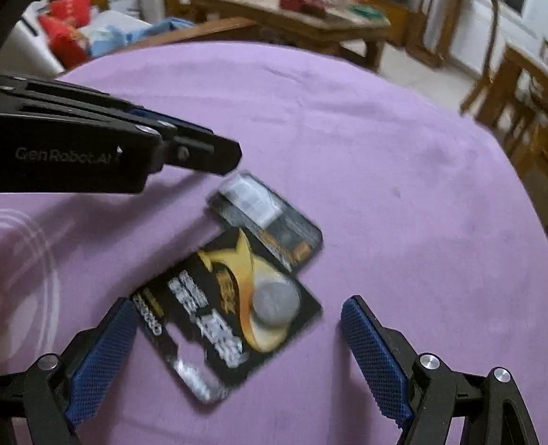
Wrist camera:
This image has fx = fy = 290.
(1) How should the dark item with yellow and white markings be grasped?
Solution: Gently, by its opposite edges.
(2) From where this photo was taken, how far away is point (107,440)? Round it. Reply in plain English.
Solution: The camera depth at point (107,440) is 7 cm.
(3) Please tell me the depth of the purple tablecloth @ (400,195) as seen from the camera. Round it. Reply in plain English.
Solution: The distance between the camera and the purple tablecloth @ (400,195) comes out to 14 cm.
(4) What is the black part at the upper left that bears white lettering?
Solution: It is part of the gripper, marked with the name GenRobot.AI.
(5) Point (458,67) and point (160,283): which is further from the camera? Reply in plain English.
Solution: Comparing how far point (458,67) and point (160,283) are from the camera, the farther is point (458,67).
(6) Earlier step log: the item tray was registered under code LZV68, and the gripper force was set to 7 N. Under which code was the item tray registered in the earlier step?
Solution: Code LZV68.
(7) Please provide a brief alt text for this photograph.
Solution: A robotic gripper is positioned above small dark items on a covered table, with wooden furniture blurred behind.
